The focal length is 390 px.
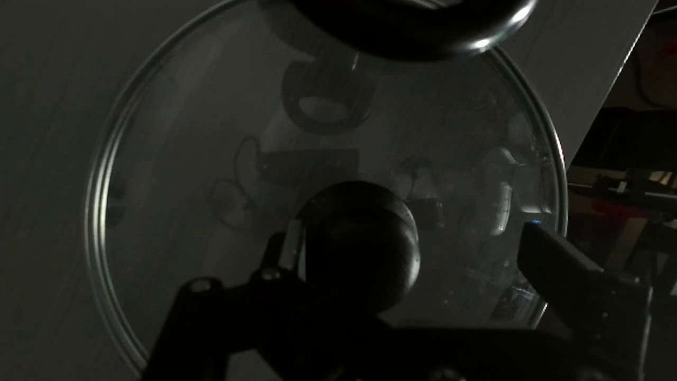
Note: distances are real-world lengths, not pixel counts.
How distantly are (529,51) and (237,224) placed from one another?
0.187 meters

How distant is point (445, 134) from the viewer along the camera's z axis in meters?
0.214

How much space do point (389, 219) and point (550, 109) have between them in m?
0.131

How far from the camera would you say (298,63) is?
0.669ft

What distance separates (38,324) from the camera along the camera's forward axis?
198mm

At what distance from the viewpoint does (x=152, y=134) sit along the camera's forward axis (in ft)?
0.652

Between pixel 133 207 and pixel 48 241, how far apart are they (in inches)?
1.65

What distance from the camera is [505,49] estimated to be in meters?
0.214

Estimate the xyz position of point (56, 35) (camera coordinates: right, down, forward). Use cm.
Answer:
(-13.4, -7.4, 18.3)

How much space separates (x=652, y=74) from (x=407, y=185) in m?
1.415

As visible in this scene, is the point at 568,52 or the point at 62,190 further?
the point at 568,52

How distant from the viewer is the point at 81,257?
198 mm

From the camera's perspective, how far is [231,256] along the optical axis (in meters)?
0.215

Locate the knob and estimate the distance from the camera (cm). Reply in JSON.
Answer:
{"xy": [365, 254], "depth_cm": 15.5}

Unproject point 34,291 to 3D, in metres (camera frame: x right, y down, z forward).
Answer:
(-0.154, 0.050, 0.196)

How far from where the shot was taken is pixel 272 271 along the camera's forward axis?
0.118 meters
